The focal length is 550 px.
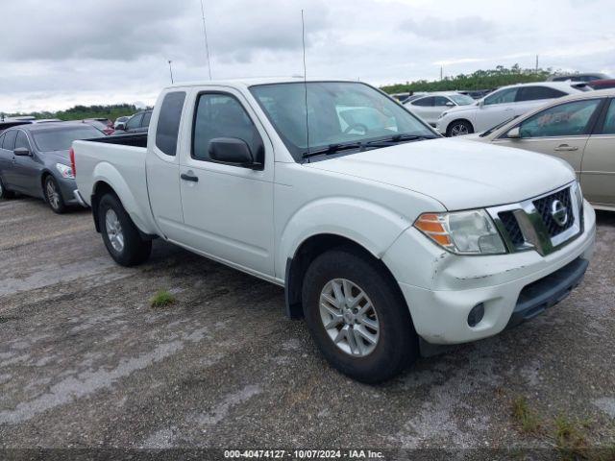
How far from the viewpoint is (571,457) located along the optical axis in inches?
102

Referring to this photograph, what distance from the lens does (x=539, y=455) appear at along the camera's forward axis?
2.62 metres

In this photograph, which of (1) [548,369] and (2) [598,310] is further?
(2) [598,310]

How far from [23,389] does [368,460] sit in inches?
90.4

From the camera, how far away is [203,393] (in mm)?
3328

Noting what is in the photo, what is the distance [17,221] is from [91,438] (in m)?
7.24

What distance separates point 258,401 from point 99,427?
0.89 meters

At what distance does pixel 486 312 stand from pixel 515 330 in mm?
1172

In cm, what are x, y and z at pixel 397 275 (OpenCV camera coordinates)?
(47, 24, 288)

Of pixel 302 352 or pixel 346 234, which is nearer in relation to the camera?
pixel 346 234

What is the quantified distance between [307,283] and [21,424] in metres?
1.85

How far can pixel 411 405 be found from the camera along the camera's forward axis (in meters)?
3.09

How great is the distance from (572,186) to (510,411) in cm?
150

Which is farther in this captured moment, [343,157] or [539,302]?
[343,157]

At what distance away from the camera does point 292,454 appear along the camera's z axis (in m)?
2.76

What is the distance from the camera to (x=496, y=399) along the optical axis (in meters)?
3.09

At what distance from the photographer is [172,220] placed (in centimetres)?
479

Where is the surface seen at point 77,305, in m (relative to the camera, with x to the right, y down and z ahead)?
(-2.07, 0.68, 4.91)

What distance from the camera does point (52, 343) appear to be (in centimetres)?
417

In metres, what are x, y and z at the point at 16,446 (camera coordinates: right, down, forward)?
(-1.57, 1.16, 2.95)

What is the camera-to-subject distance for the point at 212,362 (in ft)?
12.1
